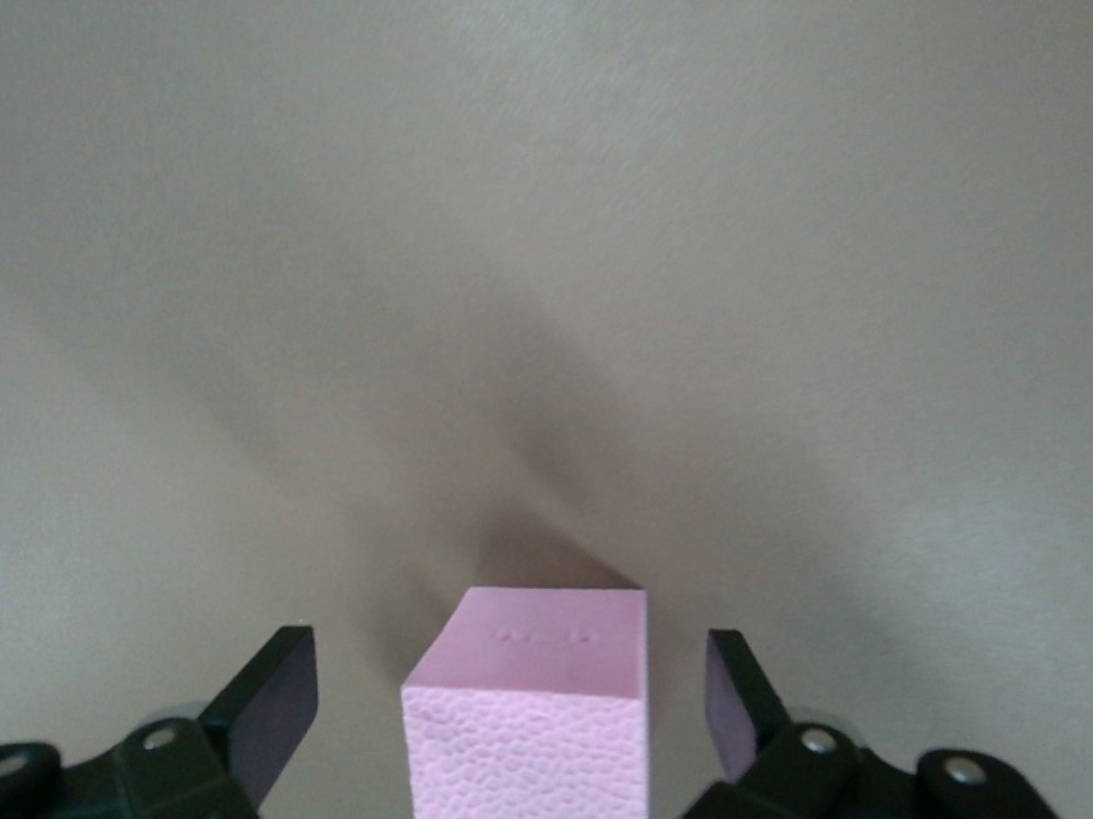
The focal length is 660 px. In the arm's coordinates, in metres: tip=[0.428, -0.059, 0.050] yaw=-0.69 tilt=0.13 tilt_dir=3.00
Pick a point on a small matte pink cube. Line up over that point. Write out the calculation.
Small matte pink cube: at (525, 703)
Where the gripper would land: (537, 582)
Offset right in the picture ≈ 0.004 m
Offset up in the picture ≈ -0.008 m
Picture right, in the arm's axes = (cos(yaw), sin(yaw)) = (cos(-0.69), sin(-0.69)) = (0.771, -0.637)
Picture up, in the arm's axes = (-sin(yaw), cos(yaw)) = (0.637, 0.771)
Move = offset right × picture right + offset up × picture up = 0.004 × (0.771, -0.637) + (-0.008) × (0.637, 0.771) = (-0.002, -0.009) m
Goal = tip + move = (0.428, -0.059) + (-0.002, -0.009) = (0.426, -0.068) m
Distance to move = √((-0.002)² + (-0.009)²) = 0.009 m
Lined up before the move (within 0.02 m)? 0.009 < 0.02, so yes
